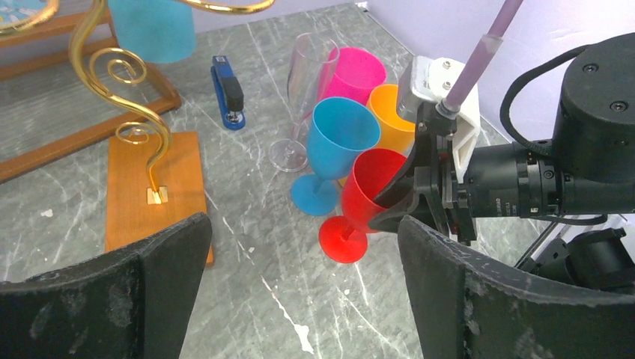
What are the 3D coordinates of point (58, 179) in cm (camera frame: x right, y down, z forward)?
(-34.5, -0.3, 42.7)

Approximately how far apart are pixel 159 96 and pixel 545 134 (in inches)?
29.90

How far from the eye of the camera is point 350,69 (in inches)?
18.95

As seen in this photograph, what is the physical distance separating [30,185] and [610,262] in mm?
743

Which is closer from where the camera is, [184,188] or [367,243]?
[184,188]

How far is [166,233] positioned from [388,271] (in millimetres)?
403

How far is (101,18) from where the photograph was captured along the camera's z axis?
0.743 feet

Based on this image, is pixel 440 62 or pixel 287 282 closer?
pixel 440 62

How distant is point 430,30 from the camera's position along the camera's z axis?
0.78m

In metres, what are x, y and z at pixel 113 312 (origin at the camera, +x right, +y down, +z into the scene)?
(-0.050, 0.032, 0.078)

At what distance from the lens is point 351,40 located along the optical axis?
2.491ft

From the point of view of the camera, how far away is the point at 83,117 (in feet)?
1.59

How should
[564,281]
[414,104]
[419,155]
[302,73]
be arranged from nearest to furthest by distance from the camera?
[414,104], [419,155], [302,73], [564,281]

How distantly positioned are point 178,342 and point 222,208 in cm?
35.5

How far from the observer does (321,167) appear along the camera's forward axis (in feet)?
1.29

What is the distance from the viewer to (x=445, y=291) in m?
0.10

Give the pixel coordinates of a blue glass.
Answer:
[337, 134]

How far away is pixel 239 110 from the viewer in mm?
512
